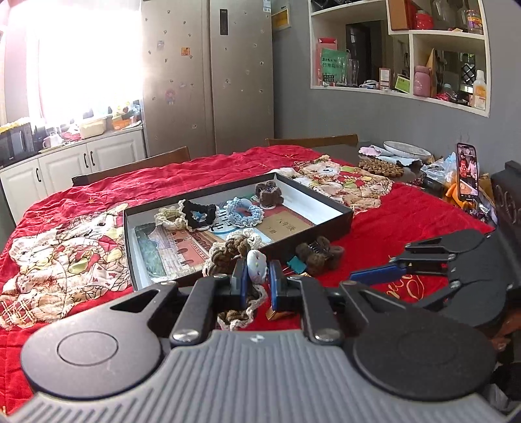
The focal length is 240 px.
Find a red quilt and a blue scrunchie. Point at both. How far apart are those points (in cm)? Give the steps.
Red quilt: pixel (409, 215), depth ~ 41.1 cm
Blue scrunchie: pixel (241, 221), depth ~ 38.1 cm
Gap across the image ~ 32.5 cm
Depth gap = 41.1 - 38.1 = 3.0 cm
Straight-line distance = sqrt(gap across the image**2 + depth gap**2) = sqrt(32.5**2 + 3.0**2) = 32.6 cm
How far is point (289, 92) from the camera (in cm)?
157.2
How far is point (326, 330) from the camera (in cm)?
6.1
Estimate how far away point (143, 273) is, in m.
0.282
